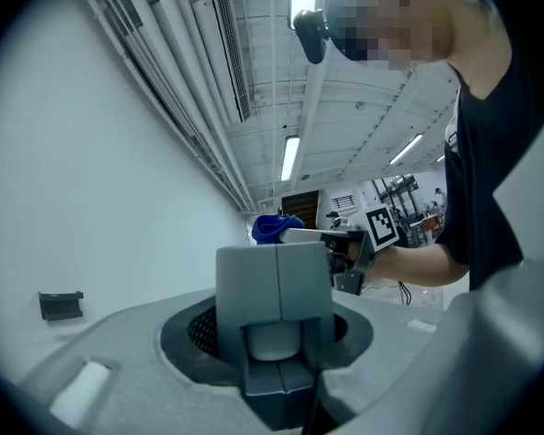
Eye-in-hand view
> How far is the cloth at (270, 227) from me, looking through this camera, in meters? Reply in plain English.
Looks like 0.21 meters.
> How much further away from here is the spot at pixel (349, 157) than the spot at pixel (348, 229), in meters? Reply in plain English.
My estimate is 2.81 meters.
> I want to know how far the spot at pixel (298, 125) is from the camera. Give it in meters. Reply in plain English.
Roughly 1.93 meters.
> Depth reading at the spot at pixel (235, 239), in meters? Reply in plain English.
Roughly 2.92 meters from the viewpoint.
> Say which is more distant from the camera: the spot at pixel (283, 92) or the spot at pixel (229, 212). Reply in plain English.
That's the spot at pixel (229, 212).
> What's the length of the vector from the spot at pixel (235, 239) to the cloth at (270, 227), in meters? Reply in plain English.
I get 2.86 meters.
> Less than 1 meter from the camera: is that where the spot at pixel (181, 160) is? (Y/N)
N
